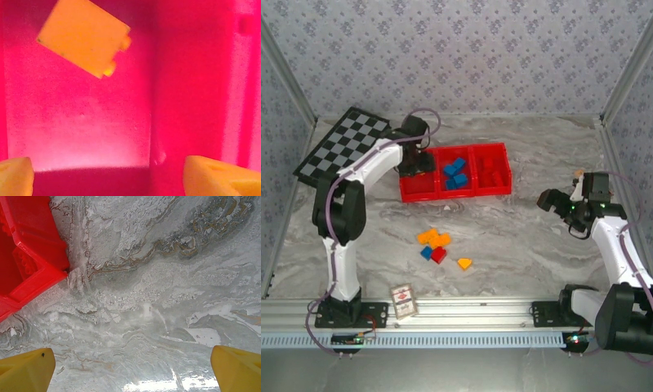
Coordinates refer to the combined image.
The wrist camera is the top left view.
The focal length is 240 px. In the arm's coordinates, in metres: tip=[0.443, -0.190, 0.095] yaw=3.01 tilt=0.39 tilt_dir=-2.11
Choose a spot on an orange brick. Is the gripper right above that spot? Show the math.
Orange brick: at (82, 32)
Going straight down, the gripper lands at: (91, 123)
Error right in the picture ≈ -0.006 m
Error up in the picture ≈ 0.057 m
Picture right, in the arm's axes = (cos(yaw), sin(yaw)) = (cos(3.01), sin(3.01)) = (-0.991, 0.131)
Picture up, in the arm's axes = (-sin(yaw), cos(yaw)) = (-0.131, -0.991)
Move = error right × picture right + error up × picture up = -0.006 × (-0.991, 0.131) + 0.057 × (-0.131, -0.991) = (-0.002, -0.057) m
New position = tip + move = (0.443, -0.190) + (-0.002, -0.057) = (0.441, -0.247) m
Distance to move = √((-0.002)² + (-0.057)²) = 0.057 m
Lined up (within 0.02 m)? 0.057 ≥ 0.02, so no
